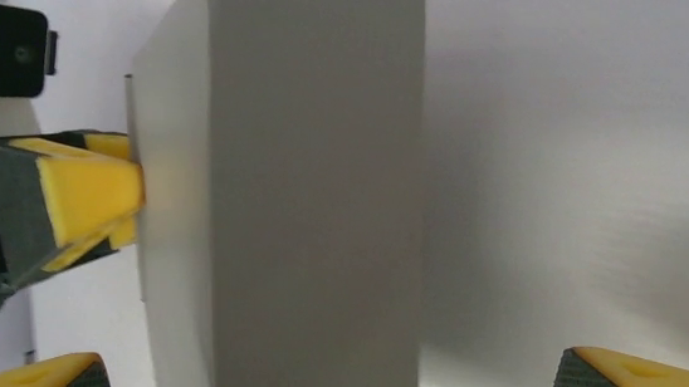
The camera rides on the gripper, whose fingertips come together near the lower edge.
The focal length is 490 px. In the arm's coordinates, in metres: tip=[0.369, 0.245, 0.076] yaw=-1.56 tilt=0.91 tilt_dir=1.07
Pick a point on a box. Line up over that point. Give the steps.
Box: pixel (303, 251)
Where the gripper would land: (487, 313)
Gap right in the picture: about 0.008 m (measured parallel to the ground, though from here the point appears left of the landing spot)
Gap up in the picture: about 0.026 m
Picture right, in the arm's axes = (cos(yaw), sin(yaw)) = (cos(-1.56), sin(-1.56)) = (0.011, -1.000)
Picture up, in the arm's axes = (-sin(yaw), cos(yaw)) = (1.000, 0.011)
Move = gap right * picture right + gap up * picture up = 0.008 * (0.011, -1.000) + 0.026 * (1.000, 0.011) = (0.026, -0.008) m
New position = tip + move = (0.369, 0.245) + (0.026, -0.008) = (0.395, 0.237) m
Distance to move = sqrt(0.026^2 + (-0.008)^2) = 0.027 m
Already lined up (within 0.02 m)? 0.027 >= 0.02, so no
